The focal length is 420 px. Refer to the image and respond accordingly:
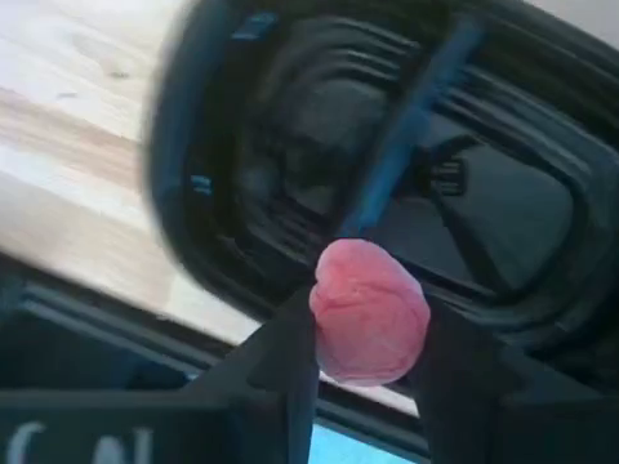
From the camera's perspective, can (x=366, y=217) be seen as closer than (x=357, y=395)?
Yes

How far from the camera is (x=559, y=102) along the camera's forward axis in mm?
167

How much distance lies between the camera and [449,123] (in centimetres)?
18.8

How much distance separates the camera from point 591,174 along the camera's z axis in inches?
7.12

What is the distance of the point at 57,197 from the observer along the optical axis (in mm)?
233

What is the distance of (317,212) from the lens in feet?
0.686

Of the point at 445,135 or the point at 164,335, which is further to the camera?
the point at 164,335

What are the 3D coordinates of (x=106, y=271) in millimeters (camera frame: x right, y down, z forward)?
(-114, 22, 240)

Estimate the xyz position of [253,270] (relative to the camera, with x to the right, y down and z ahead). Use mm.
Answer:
(-26, 18, 200)

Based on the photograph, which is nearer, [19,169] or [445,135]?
[445,135]

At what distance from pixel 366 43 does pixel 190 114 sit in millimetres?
81

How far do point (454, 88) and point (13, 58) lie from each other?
0.218 meters

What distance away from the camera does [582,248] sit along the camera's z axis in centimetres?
19.2

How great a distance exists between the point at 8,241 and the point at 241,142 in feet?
0.509

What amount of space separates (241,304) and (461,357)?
0.403 ft

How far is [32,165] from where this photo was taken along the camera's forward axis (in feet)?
0.757

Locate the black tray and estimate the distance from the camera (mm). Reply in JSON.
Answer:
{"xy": [586, 232], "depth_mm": 191}

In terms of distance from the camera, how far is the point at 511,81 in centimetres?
16.8
